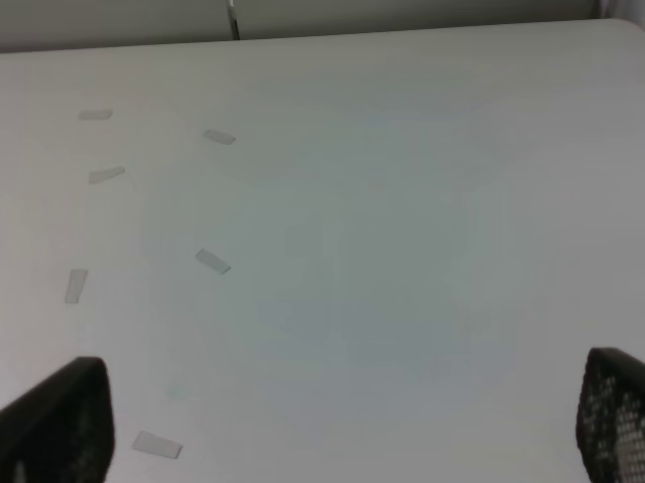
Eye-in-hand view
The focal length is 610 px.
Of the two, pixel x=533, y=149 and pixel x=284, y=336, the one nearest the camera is pixel x=284, y=336.
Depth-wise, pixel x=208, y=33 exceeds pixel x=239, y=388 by twenty-nine centimetres.
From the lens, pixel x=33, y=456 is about ten centimetres away.
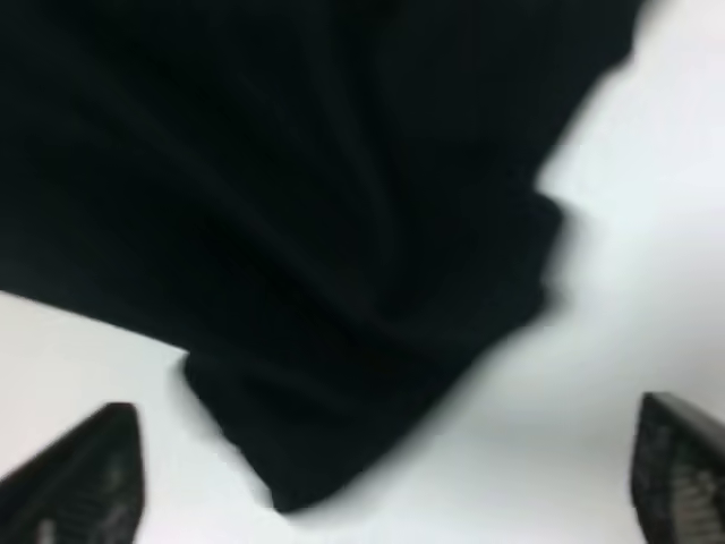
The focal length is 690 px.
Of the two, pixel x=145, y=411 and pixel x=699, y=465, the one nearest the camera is pixel x=699, y=465.
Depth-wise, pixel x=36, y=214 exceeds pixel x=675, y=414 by sixteen centimetres.
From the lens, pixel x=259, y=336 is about twenty-nine centimetres away.
